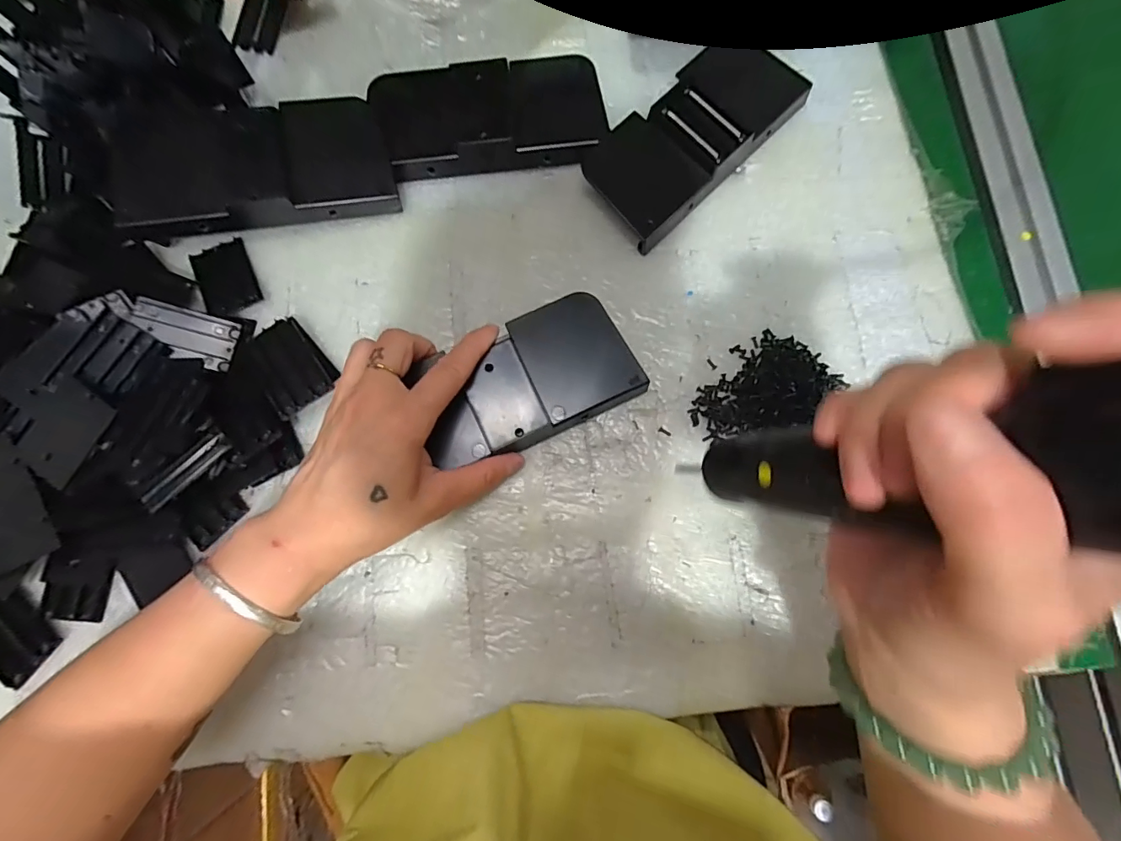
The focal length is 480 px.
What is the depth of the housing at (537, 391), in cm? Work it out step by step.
Endpoints: (425, 446), (630, 348)
Physical span ≈ 13.7 cm
Apparent span = √((630 - 425)² + (446 - 348)²) = 227 px
Distance from the camera = focal length × physical span / apparent span = 480 × 13.7 / 227 = 29.0 cm
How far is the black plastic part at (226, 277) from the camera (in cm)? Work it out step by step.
Endpoints: (210, 248), (235, 315)
Physical span ≈ 4.8 cm
Apparent span = √((235 - 210)² + (315 - 248)²) = 72 px
Distance from the camera = focal length × physical span / apparent span = 480 × 4.8 / 72 = 32.0 cm
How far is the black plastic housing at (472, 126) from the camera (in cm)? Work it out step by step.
Endpoints: (380, 129), (604, 106)
Physical span ≈ 15.5 cm
Apparent span = √((604 - 380)² + (129 - 106)²) = 225 px
Distance from the camera = focal length × physical span / apparent span = 480 × 15.5 / 225 = 33.1 cm
